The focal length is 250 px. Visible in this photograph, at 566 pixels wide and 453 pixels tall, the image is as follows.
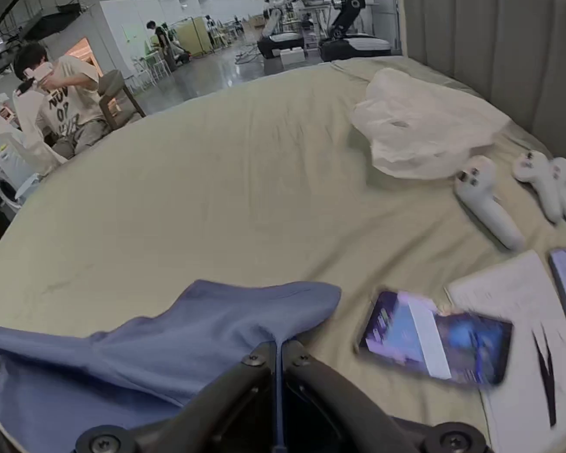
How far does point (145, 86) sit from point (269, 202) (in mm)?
6492

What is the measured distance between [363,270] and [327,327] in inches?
2.81

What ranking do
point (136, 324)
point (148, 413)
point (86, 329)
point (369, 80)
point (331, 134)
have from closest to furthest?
point (148, 413) → point (136, 324) → point (86, 329) → point (331, 134) → point (369, 80)

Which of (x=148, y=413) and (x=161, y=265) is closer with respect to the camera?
(x=148, y=413)

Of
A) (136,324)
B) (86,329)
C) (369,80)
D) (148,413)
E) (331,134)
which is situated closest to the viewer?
(148,413)

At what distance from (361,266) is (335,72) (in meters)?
0.702

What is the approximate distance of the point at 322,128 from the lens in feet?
1.470

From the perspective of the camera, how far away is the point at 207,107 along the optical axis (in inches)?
27.92

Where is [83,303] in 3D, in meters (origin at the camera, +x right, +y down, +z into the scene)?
(-0.317, 0.117, 0.293)

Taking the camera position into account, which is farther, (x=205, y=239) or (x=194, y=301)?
(x=205, y=239)

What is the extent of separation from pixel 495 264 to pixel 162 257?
0.423 metres

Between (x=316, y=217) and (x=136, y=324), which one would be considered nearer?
(x=136, y=324)

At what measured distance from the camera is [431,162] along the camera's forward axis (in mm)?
297

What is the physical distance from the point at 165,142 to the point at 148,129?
240 millimetres

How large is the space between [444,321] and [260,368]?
7.62 inches

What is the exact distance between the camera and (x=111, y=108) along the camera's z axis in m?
1.170

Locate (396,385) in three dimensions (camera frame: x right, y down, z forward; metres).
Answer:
(0.096, 0.134, 0.165)

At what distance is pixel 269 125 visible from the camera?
0.505 m

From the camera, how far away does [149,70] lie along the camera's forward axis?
4748 mm

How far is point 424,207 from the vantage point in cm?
27.9

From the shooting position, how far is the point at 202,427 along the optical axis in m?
0.048

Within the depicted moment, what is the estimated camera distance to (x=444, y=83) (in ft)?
1.647

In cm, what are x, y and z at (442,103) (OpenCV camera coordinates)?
(26.8, -21.1, 32.8)
